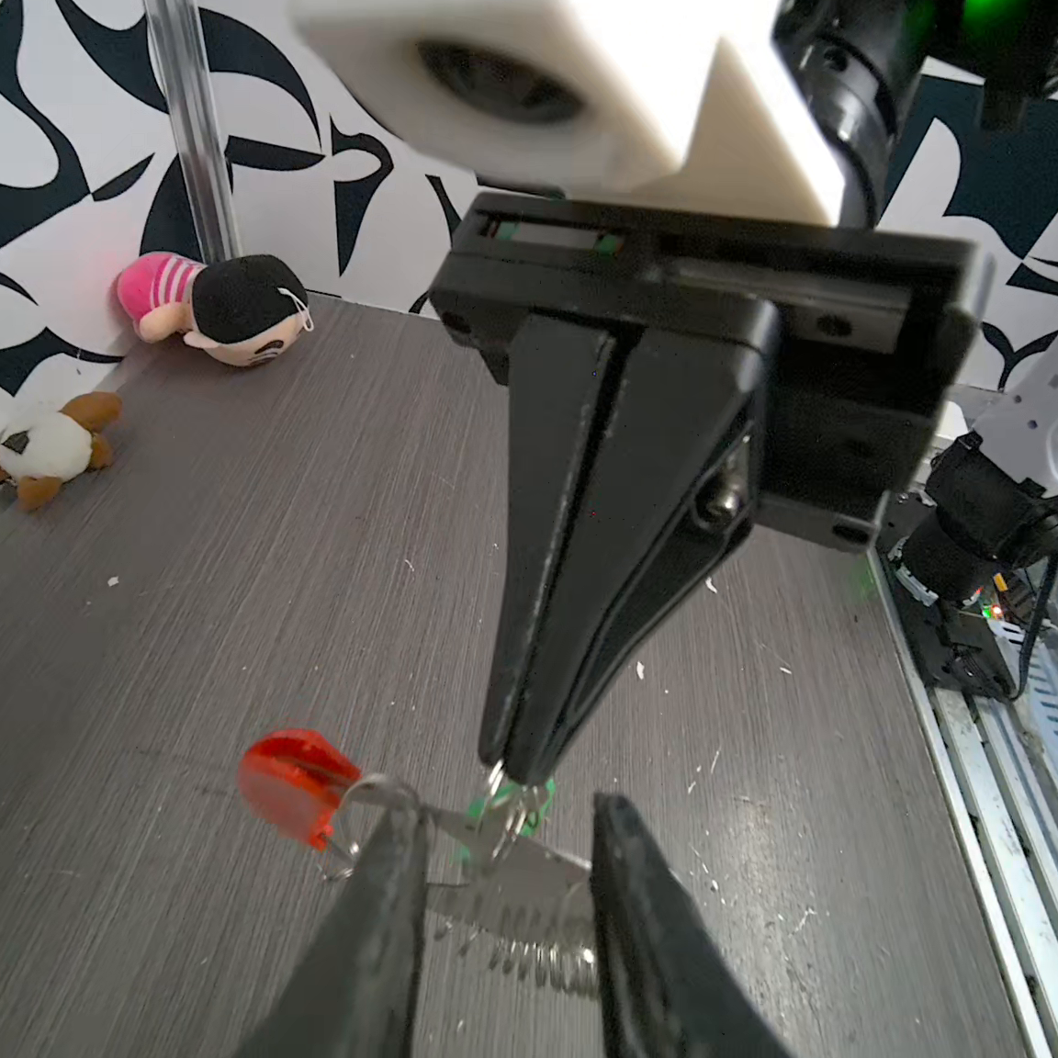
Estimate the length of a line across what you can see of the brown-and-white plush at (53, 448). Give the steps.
Actual span: about 5.7 cm
Edges: (33, 414), (72, 478)
Span in the image = sqrt((72 - 33)^2 + (478 - 414)^2) = 75 px
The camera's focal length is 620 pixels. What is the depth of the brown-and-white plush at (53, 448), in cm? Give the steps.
Distance = focal length * actual span / span in the image = 620 * 5.7 / 75 = 47.1 cm
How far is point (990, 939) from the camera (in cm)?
36.7
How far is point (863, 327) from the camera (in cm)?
10.5
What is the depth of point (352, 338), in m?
0.681
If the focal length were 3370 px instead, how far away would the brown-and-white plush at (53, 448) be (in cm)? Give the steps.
Distance = focal length * actual span / span in the image = 3370 * 5.7 / 75 = 256.1 cm
